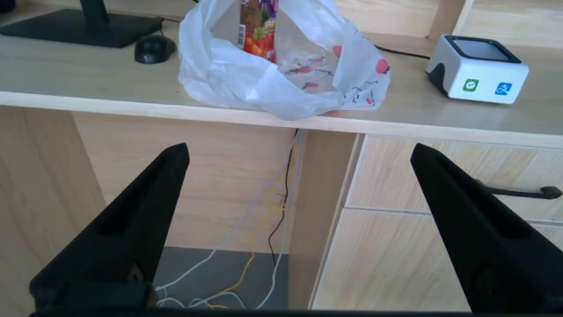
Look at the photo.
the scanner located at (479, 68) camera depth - 0.398 meters.
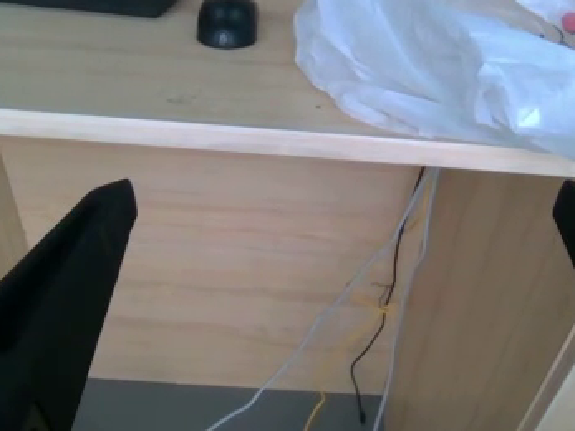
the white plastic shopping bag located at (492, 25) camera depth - 0.264 meters.
